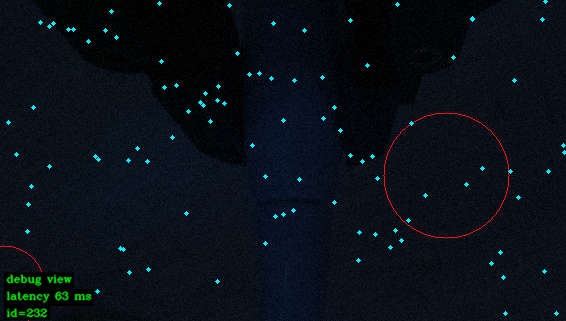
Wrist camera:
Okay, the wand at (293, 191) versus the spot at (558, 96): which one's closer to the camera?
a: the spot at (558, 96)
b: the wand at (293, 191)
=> b
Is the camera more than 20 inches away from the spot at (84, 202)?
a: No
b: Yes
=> a
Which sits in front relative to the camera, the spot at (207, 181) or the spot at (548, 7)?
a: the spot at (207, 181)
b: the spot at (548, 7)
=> b
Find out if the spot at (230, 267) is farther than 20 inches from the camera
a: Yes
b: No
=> b
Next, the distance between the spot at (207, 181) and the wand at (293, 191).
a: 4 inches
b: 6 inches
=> b
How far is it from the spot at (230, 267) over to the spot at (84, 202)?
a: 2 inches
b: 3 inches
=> b
